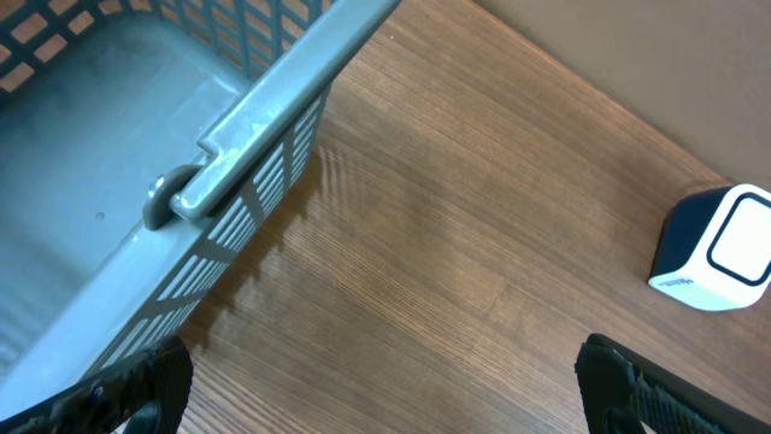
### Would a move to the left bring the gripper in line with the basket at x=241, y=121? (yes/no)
yes

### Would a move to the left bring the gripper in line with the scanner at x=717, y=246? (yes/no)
no

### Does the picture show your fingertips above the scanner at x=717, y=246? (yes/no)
no

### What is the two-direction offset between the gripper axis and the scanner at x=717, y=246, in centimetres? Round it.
right 34 centimetres, down 13 centimetres

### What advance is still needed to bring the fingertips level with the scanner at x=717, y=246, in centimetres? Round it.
27 centimetres

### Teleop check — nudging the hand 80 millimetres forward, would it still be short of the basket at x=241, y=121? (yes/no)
no

